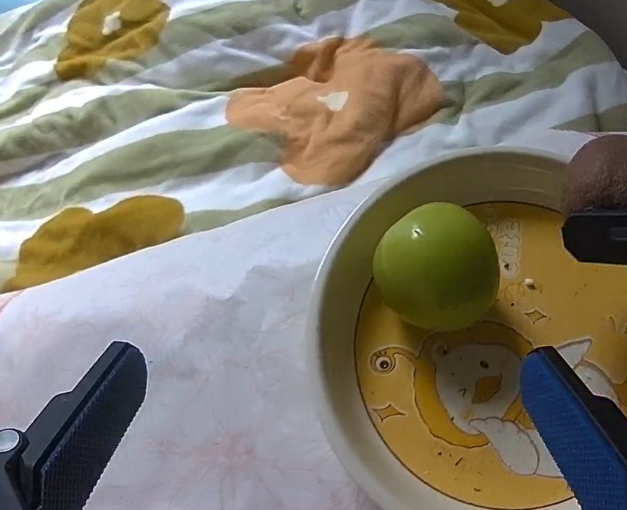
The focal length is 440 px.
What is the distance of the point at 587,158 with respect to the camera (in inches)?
5.56

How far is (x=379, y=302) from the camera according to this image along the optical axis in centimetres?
21.2

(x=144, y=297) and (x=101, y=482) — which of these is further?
(x=144, y=297)

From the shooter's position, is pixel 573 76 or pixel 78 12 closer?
pixel 573 76

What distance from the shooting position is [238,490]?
18.1 centimetres

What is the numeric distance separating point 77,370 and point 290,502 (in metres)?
0.136

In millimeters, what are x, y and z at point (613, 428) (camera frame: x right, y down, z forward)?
(59, 36, 69)

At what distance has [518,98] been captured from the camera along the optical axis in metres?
0.507

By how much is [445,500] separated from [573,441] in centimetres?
10.2

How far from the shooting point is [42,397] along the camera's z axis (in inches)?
8.33

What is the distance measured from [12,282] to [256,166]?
0.354 meters

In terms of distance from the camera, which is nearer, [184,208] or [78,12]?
[184,208]

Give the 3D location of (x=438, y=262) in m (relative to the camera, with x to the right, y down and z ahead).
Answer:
(0.050, 0.003, 0.173)

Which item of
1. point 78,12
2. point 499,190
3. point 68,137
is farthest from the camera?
point 78,12

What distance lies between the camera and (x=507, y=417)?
177 millimetres

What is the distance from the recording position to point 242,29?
59.8cm

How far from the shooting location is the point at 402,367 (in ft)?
0.645

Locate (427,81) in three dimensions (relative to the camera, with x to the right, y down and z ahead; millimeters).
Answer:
(148, -226, 535)

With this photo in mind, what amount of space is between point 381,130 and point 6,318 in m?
0.446

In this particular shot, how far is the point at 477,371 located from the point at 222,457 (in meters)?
0.125

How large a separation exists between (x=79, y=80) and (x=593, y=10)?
3.438 feet

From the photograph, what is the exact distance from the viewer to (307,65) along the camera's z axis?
59.7cm

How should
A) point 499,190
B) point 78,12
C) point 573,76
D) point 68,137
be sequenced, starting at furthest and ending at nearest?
point 78,12 > point 68,137 > point 573,76 > point 499,190
